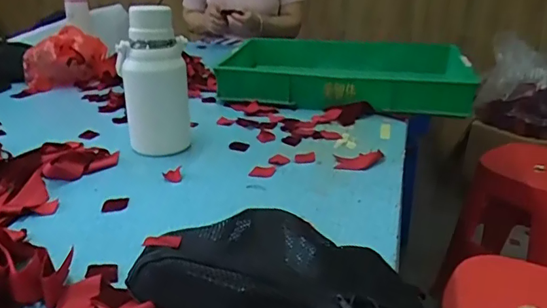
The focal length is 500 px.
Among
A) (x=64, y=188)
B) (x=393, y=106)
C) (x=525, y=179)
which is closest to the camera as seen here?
(x=64, y=188)

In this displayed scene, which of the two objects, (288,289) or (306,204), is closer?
(288,289)

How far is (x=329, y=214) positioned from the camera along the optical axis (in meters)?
0.653

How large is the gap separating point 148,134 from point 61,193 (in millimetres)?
176

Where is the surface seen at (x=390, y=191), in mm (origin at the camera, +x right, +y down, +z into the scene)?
(169, 53, 719)

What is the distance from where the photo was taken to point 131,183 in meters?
0.719

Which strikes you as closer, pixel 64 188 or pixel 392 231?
pixel 392 231

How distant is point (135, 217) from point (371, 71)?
796 millimetres

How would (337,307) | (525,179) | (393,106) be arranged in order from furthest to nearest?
(525,179) → (393,106) → (337,307)

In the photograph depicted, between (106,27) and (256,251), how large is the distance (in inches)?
42.12

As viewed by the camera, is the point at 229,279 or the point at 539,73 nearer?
the point at 229,279

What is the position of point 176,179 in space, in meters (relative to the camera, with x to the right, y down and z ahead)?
(-0.143, 0.037, 0.735)

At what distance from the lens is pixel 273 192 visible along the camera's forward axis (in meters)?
0.692

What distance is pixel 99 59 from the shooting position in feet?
3.835

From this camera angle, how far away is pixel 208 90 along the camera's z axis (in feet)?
3.676

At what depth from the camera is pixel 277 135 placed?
898 millimetres

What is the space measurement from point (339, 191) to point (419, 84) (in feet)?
1.088

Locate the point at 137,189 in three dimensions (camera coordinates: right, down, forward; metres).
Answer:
(-0.193, 0.050, 0.708)

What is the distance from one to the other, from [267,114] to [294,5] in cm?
72.2

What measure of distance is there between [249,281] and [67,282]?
0.746ft

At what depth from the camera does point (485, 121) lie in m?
1.799

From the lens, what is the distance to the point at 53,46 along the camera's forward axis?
1121 mm

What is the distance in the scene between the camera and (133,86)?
0.781m
